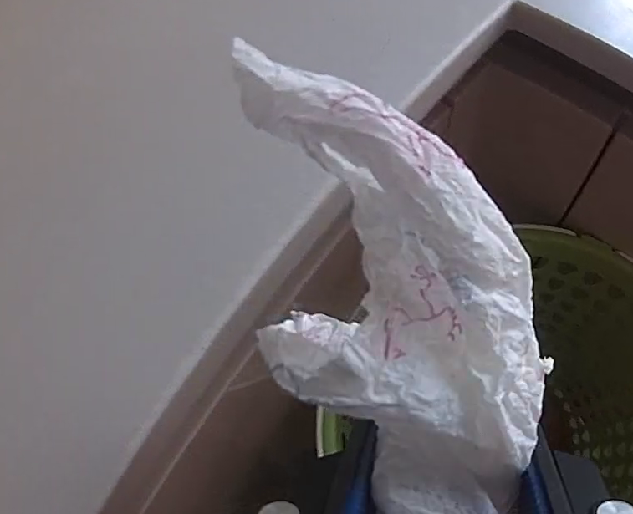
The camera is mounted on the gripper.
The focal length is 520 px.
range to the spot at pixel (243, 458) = 24.3 centimetres
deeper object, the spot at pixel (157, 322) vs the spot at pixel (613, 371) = The spot at pixel (613, 371)
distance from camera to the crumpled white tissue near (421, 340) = 8.3 centimetres
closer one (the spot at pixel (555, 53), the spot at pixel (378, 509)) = The spot at pixel (378, 509)
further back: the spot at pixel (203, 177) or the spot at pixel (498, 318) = The spot at pixel (203, 177)
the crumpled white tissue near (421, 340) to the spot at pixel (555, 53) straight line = 20.5 centimetres
